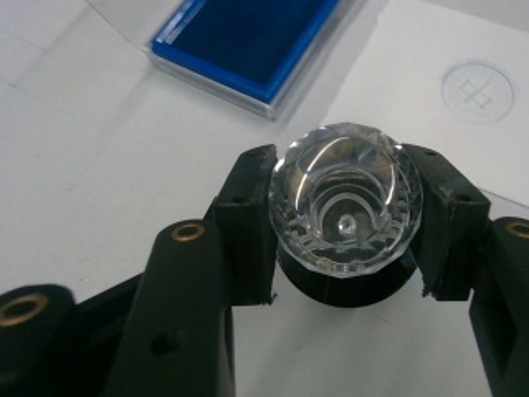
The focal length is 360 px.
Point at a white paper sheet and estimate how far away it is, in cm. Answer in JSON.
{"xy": [498, 95], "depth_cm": 19.7}
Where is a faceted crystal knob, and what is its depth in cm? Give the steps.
Location: (344, 182)
Endpoints: (345, 123), (345, 277)
Apparent size = 277 - 123 = 154 px
Physical size ~ 4.3 cm
Depth = focal length * physical size / apparent size = 360 * 4.3 / 154 = 10.1 cm
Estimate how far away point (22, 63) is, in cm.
22.7
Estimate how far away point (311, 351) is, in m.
0.160
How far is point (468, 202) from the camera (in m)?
0.081
